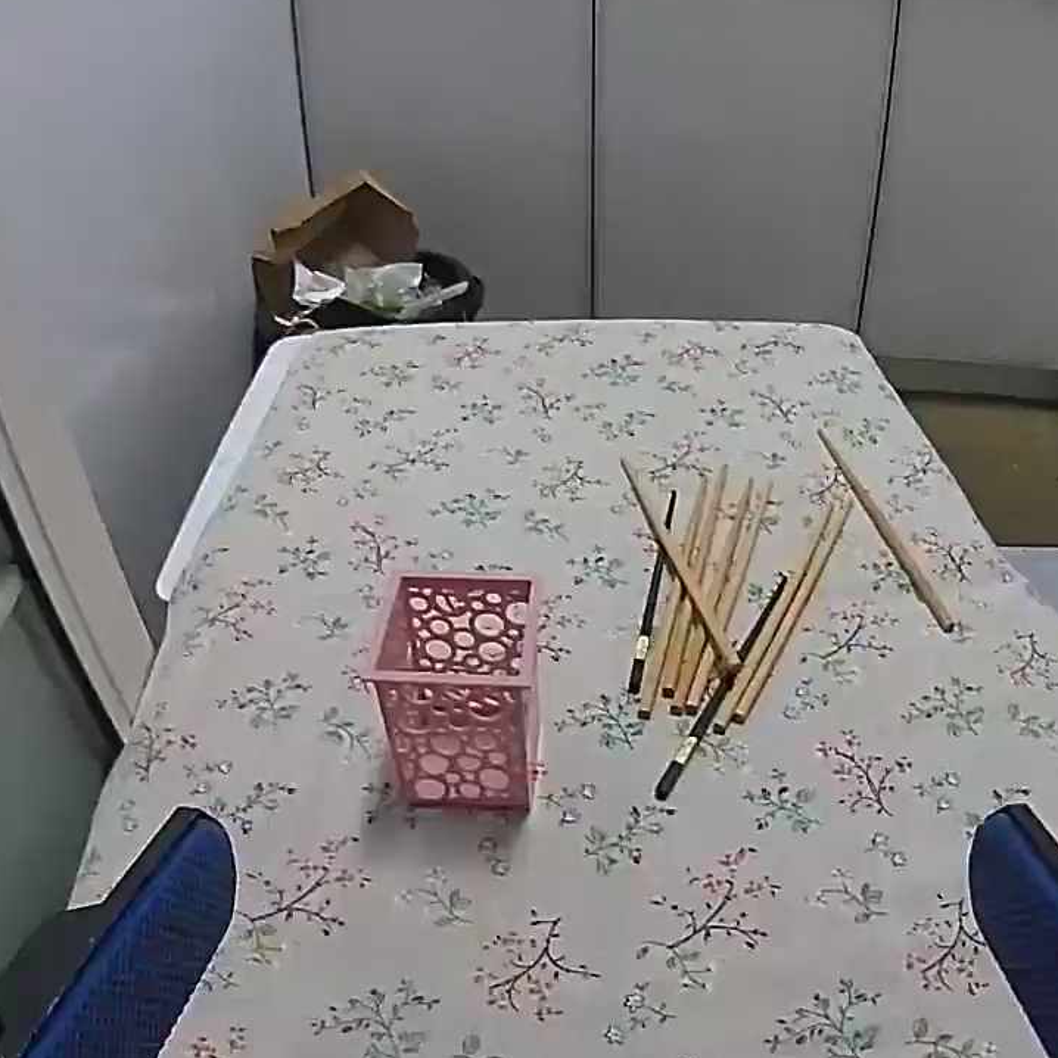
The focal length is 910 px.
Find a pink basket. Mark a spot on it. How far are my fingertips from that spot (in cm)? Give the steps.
Where the fingertips would meet: pixel (606, 805), depth ≈ 13.1 cm
Pink basket: pixel (456, 637), depth ≈ 47.4 cm
Ahead = object depth − fingertip depth = 47.4 − 13.1 = 34.3 cm
Right of the fingertips ≈ -8.0 cm
Down from the fingertips ≈ 0.1 cm
Total distance = √(ahead² + right² + down²) = √(34.3² + (-8.0)² + 0.1²) = 35.2 cm
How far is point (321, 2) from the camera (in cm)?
99.5
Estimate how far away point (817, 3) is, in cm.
100.3
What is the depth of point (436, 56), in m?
1.05
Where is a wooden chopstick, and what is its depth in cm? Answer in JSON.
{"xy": [898, 544], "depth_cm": 63.4}
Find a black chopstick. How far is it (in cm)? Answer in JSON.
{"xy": [725, 677], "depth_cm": 53.4}
